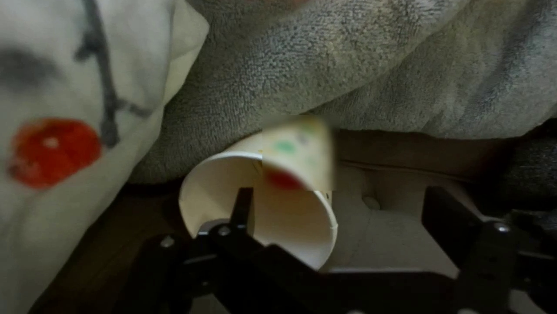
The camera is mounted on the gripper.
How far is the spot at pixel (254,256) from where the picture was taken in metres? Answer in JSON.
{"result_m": 0.094}
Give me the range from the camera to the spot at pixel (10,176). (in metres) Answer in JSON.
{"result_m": 0.072}
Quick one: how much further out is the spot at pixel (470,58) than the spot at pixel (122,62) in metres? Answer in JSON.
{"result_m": 0.136}
